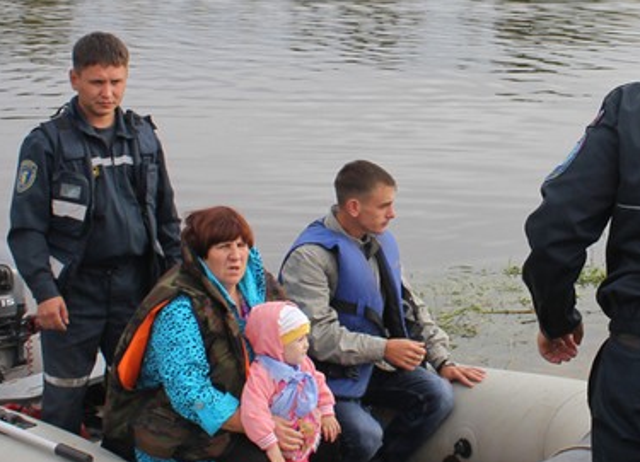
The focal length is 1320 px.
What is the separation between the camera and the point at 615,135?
2614 millimetres

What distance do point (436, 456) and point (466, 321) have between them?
256cm

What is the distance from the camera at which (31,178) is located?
14.6ft

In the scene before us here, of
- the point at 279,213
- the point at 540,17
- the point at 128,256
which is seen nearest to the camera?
the point at 128,256

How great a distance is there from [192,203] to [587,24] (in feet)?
52.6

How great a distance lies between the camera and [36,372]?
18.3 feet

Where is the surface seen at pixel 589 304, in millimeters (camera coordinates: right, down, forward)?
(1502, 408, 7312)

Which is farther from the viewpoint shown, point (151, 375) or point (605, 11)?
point (605, 11)

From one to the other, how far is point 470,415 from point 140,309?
129cm

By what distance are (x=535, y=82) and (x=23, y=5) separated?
12814mm

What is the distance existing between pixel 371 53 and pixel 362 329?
1468 centimetres

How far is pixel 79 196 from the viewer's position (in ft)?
14.7

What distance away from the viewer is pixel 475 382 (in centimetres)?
463

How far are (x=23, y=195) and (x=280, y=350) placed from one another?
1.15 m

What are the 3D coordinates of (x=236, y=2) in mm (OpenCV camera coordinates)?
(-1745, -4780, 27844)

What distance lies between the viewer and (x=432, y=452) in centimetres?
463

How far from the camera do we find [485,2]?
98.6 feet

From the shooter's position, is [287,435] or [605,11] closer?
[287,435]

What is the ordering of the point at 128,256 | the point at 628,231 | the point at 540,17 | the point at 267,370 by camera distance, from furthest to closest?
the point at 540,17, the point at 128,256, the point at 267,370, the point at 628,231

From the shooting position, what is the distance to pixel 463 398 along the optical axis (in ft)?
15.2

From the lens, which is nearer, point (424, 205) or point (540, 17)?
point (424, 205)

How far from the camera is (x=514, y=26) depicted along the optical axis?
23.8 meters

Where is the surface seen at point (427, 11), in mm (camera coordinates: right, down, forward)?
(2194, -4486, 27022)
